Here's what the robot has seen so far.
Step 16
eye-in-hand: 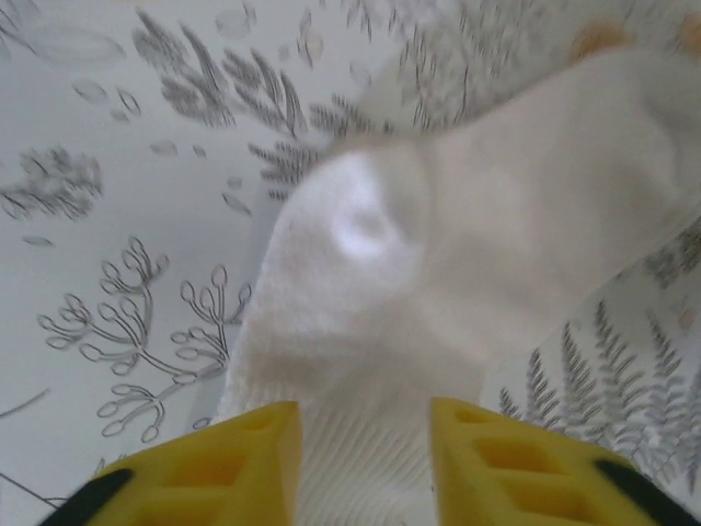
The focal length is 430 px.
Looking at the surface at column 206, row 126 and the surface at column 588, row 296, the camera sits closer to the surface at column 206, row 126.
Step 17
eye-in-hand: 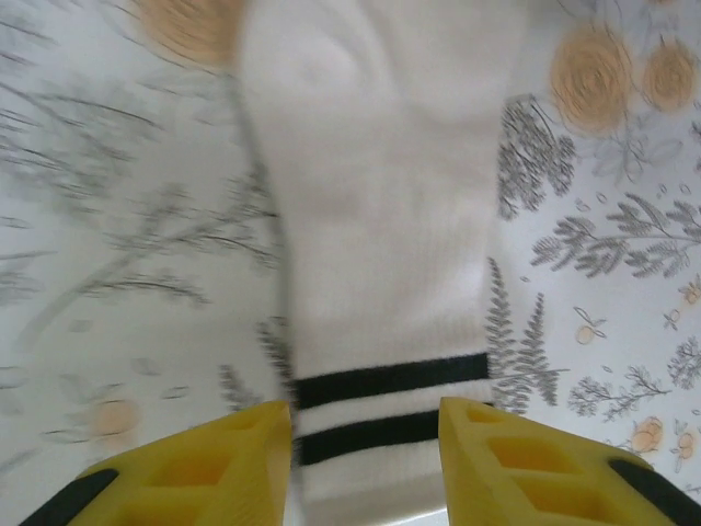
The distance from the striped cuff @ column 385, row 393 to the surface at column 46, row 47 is 14.5 cm.
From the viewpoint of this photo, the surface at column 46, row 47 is 11.6 cm away.
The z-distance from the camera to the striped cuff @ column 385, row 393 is 14.8 cm.
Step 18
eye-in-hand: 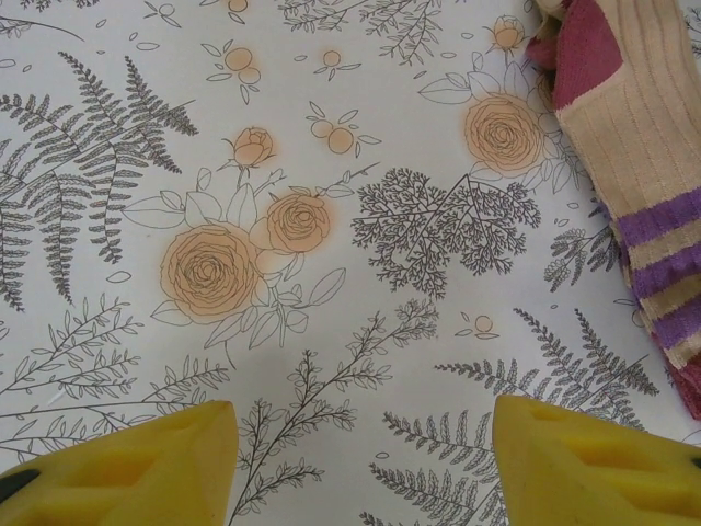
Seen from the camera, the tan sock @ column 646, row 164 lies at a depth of 19.4 cm.
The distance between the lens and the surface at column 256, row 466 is 16.2 cm.
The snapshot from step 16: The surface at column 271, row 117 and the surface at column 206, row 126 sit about 1.9 cm from each other.
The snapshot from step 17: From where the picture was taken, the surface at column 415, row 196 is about 15.2 cm away.
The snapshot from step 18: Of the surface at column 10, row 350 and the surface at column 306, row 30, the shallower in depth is the surface at column 10, row 350.
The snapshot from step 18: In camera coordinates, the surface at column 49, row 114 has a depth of 18.2 cm.
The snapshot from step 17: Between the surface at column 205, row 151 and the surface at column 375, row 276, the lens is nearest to the surface at column 205, row 151.
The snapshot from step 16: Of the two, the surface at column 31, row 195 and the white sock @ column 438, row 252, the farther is the white sock @ column 438, row 252.
